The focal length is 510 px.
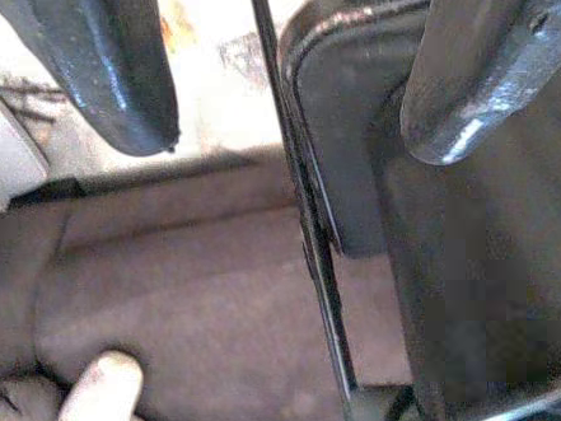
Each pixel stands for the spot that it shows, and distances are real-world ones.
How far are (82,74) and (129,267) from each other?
79.9cm

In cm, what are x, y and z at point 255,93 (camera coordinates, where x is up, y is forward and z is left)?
(22.5, 95.7, 4.9)

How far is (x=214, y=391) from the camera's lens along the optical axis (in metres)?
0.816

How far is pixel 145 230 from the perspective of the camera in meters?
0.906

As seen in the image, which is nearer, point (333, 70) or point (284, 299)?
point (333, 70)

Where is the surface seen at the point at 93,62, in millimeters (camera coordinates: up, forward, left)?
(19, 65, 25)

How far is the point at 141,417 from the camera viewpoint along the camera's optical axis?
2.831ft

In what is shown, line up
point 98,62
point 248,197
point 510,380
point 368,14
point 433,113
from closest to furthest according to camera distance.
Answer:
point 98,62 → point 433,113 → point 510,380 → point 368,14 → point 248,197

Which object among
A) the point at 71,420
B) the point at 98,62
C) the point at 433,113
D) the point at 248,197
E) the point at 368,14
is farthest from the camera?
the point at 248,197

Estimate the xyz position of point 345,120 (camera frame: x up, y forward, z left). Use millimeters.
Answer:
(82, 451, -58)

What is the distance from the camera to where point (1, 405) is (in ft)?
2.340

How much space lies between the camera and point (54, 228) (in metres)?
0.954

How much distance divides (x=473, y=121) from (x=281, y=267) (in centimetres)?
69.4

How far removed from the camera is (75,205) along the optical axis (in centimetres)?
99.1

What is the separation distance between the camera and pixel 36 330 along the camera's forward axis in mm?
796

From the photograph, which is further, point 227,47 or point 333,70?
point 227,47

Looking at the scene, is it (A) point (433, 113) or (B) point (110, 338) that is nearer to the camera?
(A) point (433, 113)

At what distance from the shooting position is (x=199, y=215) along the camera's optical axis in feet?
2.984

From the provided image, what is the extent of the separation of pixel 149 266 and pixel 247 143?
0.356m

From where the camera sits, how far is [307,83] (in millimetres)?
421

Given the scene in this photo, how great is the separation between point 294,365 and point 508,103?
0.754 meters

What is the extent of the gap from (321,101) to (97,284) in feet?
1.806

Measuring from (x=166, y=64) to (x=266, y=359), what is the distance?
73.1 centimetres
